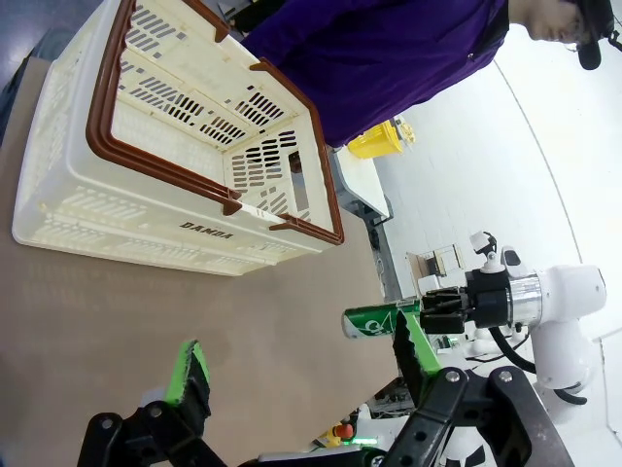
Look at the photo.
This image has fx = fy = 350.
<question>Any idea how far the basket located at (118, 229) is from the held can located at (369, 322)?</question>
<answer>40cm.</answer>
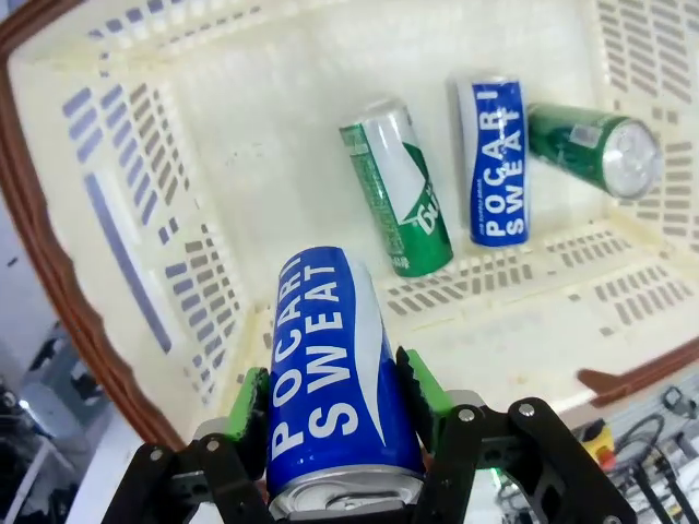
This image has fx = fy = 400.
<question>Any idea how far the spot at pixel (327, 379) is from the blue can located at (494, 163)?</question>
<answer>22cm.</answer>
